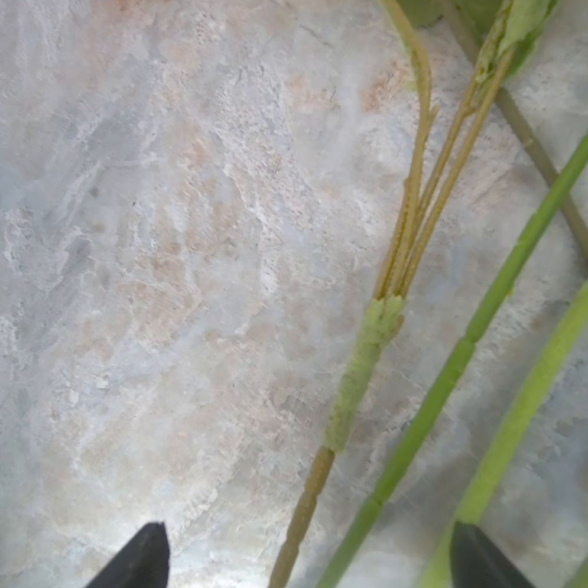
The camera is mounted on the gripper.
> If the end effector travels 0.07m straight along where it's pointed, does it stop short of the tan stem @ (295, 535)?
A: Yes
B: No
B
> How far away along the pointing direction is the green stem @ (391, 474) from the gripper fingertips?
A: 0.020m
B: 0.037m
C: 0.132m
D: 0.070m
B
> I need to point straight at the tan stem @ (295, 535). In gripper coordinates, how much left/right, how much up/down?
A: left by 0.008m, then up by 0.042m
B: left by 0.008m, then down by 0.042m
B
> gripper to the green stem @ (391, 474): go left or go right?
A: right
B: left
A
